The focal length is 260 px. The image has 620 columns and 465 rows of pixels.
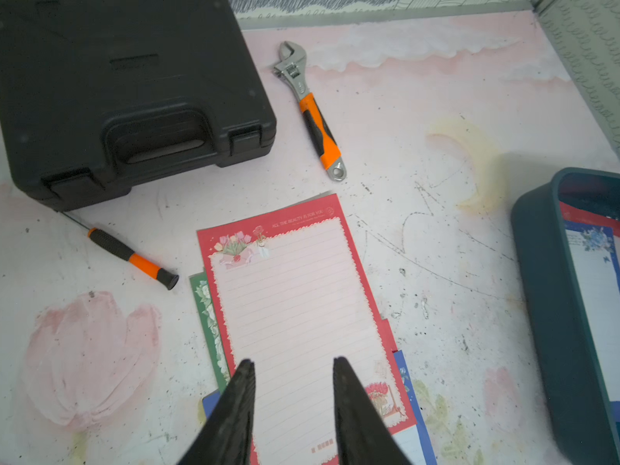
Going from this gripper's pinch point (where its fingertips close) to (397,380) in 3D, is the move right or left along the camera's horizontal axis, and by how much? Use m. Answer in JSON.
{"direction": "right", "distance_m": 0.099}

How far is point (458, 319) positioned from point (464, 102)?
32.5 cm

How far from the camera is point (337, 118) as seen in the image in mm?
363

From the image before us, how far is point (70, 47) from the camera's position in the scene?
0.728 feet

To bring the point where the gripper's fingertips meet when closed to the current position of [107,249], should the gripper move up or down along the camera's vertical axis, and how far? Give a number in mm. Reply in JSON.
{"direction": "up", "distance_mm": 33}

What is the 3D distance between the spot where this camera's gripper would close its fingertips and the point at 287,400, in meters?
0.198

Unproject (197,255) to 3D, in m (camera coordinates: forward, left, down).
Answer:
(0.272, 0.121, 0.023)

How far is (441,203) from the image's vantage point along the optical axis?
37.6 cm

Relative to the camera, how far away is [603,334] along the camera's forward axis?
1.264 feet

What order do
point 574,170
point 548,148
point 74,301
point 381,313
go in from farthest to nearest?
point 548,148, point 574,170, point 381,313, point 74,301

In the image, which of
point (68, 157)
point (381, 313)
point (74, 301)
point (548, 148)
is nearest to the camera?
point (68, 157)

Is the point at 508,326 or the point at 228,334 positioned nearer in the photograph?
the point at 228,334

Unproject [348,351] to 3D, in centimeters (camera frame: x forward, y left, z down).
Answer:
(28.9, -4.1, 12.0)

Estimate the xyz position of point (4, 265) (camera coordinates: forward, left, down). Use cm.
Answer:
(22.3, 28.1, 2.8)

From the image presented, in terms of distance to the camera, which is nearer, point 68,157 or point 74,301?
point 68,157

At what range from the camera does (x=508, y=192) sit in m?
0.415

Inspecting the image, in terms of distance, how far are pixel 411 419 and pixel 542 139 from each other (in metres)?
0.477

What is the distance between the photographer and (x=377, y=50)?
41.5cm

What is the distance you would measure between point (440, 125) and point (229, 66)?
0.321m

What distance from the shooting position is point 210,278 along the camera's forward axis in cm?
26.8

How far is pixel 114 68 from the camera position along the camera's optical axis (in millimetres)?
229

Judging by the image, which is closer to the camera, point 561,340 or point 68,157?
point 68,157

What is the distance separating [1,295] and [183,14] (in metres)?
0.307

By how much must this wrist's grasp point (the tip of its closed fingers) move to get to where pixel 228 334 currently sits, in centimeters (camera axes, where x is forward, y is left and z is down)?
(16.3, 7.7, 4.8)

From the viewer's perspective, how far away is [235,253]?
28.3cm

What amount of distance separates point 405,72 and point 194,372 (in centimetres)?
48.2

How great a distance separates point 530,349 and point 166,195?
48.1cm
